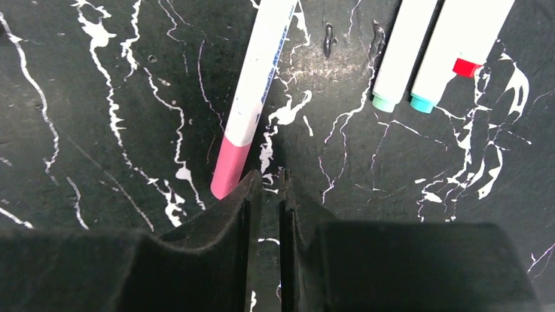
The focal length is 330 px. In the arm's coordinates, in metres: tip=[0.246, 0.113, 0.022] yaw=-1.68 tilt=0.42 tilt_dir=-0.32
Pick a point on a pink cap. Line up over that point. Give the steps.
Pink cap: at (233, 154)
Where the gripper would land: (268, 163)
Gap right in the image ≈ -0.015 m
Gap up in the image ≈ 0.011 m
Image right, in the arm's axes = (cos(yaw), sin(yaw)) = (cos(-1.68), sin(-1.68)) = (-0.109, -0.994)
Image up, in the arm's axes = (-sin(yaw), cos(yaw)) = (0.994, -0.109)
Move = gap right × image right + gap up × image up = -0.015 × (-0.109, -0.994) + 0.011 × (0.994, -0.109) = (0.013, 0.014) m
New position = tip + move = (0.246, 0.113) + (0.013, 0.014) = (0.259, 0.127) m
Distance to move = √(0.013² + 0.014²) = 0.019 m
Lined up to begin with (within 0.02 m)? 0.019 < 0.02, so yes
